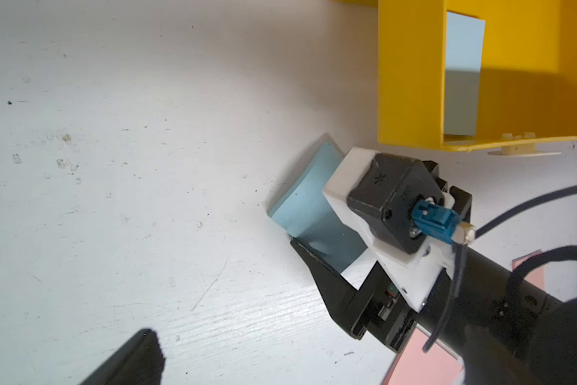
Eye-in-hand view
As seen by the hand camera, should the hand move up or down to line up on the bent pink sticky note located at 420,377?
down
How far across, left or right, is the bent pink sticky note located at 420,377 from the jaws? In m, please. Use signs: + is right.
0.099
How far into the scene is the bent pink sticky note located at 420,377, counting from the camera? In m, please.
0.330
